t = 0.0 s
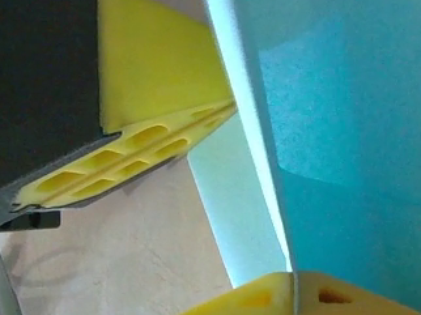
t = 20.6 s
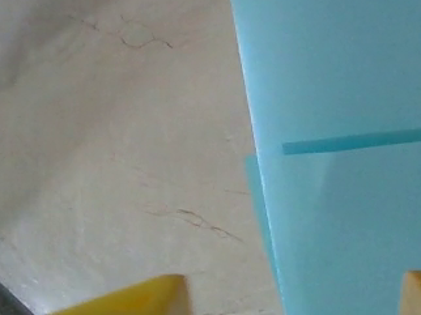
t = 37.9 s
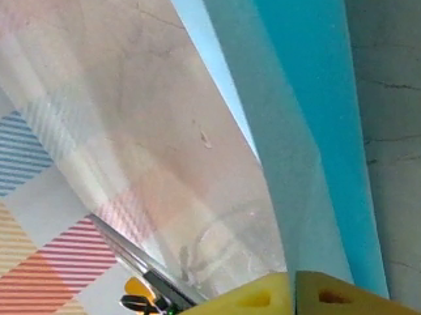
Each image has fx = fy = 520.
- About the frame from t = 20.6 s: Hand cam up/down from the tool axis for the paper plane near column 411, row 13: up
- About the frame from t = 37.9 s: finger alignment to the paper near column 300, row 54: right: 1 mm, up: 39 mm
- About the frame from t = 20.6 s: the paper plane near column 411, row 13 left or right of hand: right
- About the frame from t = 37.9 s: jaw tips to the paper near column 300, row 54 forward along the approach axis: 24 mm
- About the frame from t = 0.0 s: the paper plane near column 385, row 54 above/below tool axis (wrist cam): up: 39 mm
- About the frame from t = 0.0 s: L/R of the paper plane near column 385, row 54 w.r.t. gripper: right
